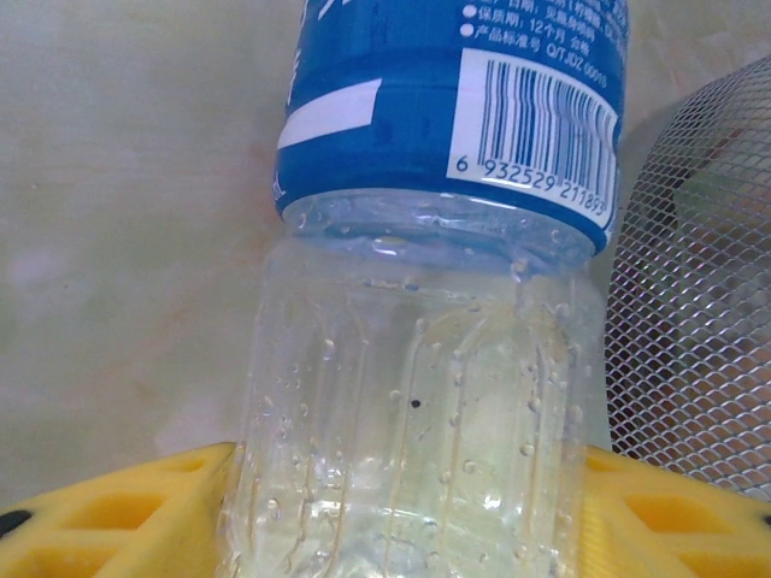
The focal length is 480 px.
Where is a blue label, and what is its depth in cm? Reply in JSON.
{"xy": [488, 99], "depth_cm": 6.3}
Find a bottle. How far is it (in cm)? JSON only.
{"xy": [429, 330], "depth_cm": 6.5}
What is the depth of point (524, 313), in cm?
6.6
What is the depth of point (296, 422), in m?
0.066
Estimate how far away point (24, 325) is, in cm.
9.1
